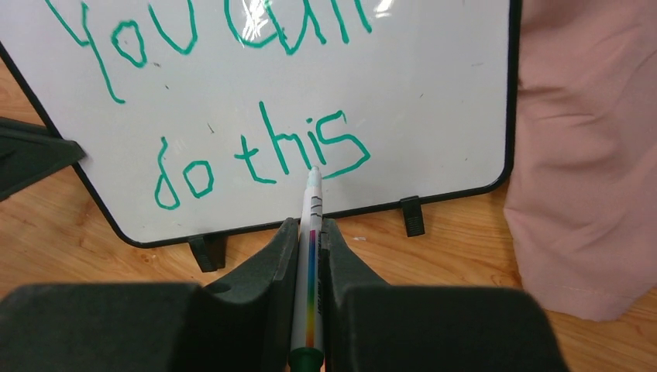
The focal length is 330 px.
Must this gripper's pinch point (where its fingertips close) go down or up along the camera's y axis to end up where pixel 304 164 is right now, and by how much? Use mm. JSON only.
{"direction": "up", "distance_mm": 33}

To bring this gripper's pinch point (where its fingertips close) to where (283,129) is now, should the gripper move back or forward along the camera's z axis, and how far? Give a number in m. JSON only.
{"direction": "forward", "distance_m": 0.066}

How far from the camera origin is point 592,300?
199 millimetres

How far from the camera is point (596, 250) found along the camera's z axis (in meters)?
0.210

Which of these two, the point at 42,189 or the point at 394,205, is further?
the point at 42,189

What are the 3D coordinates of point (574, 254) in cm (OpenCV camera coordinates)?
(16.0, 4.5, 21.2)

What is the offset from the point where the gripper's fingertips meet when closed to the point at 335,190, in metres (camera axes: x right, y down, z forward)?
(0.013, -0.015, 0.086)

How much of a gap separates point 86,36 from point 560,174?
0.301 metres

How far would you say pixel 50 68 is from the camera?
201mm

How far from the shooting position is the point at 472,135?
21.2cm

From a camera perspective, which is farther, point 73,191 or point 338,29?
point 73,191

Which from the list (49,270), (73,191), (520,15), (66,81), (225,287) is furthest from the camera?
(73,191)

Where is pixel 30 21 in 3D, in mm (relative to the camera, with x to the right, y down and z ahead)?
(-168, -93, 188)

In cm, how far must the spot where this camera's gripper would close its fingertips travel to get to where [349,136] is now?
8.6

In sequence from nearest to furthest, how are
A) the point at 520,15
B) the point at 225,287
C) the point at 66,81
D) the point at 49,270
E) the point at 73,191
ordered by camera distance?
the point at 225,287, the point at 520,15, the point at 66,81, the point at 49,270, the point at 73,191

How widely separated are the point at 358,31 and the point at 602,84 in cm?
14.6

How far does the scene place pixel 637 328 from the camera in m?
0.207

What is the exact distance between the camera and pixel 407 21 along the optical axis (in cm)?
18.2

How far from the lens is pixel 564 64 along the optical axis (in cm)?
19.3

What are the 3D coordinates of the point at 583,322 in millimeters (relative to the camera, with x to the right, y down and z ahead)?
(166, 90, 213)

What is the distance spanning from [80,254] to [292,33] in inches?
10.90

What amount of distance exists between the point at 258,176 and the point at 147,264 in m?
0.139

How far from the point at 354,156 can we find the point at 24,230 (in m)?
0.335

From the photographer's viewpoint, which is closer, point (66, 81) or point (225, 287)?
point (225, 287)

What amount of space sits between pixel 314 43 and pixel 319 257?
0.132m

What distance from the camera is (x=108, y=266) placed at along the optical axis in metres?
0.289

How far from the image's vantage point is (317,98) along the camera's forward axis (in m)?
0.204
